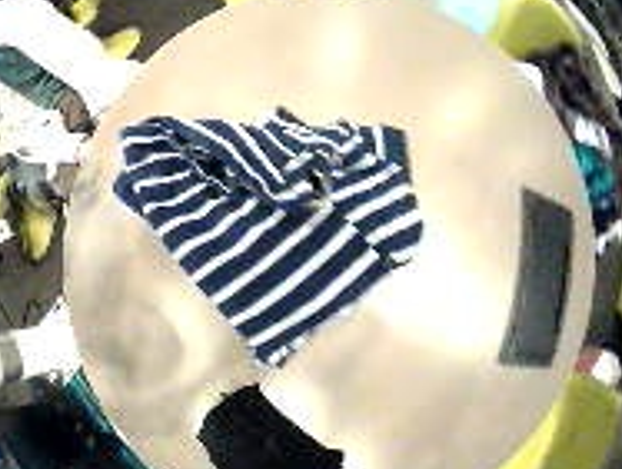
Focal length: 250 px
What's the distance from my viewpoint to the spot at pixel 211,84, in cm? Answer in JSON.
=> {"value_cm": 32.1}
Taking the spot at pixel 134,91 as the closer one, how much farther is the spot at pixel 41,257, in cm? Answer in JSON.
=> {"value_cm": 66.2}
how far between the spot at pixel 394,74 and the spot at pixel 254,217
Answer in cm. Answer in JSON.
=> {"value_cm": 28.7}
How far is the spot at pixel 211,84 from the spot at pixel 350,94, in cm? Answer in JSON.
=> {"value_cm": 20.1}
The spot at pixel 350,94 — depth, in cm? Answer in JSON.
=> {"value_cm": 32.0}
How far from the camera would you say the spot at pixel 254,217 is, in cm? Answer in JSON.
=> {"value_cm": 23.8}
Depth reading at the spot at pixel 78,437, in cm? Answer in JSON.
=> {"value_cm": 27.0}
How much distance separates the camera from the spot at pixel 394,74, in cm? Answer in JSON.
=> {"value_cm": 32.6}
